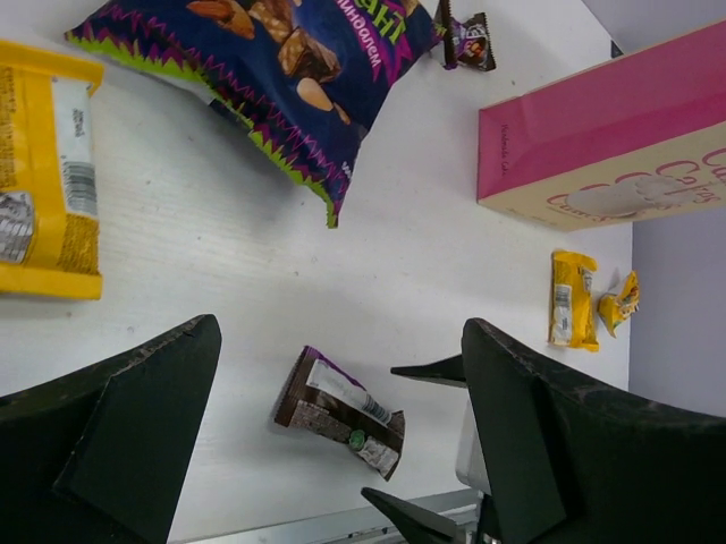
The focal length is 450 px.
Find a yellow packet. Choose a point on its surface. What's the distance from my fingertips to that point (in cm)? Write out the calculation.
Where the fingertips would meet: pixel (338, 326), depth ≈ 14.9 cm
Yellow packet: pixel (49, 218), depth ≈ 21.9 cm
Forward = object depth − fingertip depth = 21.9 − 14.9 = 7.0 cm
Right of the fingertips ≈ -14.6 cm
Down from the fingertips ≈ -4.6 cm
Total distance = √(forward² + right² + down²) = √(7.0² + (-14.6)² + (-4.6)²) = 16.8 cm
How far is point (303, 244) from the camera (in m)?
0.35
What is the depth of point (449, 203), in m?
0.47
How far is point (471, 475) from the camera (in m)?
0.19
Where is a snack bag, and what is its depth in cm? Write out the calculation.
Pixel: (618, 305)
Edge pixels: (610, 292), (633, 312)
Apparent span = √((633 − 610)² + (312 − 292)²) = 30 px
Real span ≈ 4.4 cm
Distance from the camera = focal length × real span ÷ apparent span = 450 × 4.4 ÷ 30 = 66.0 cm
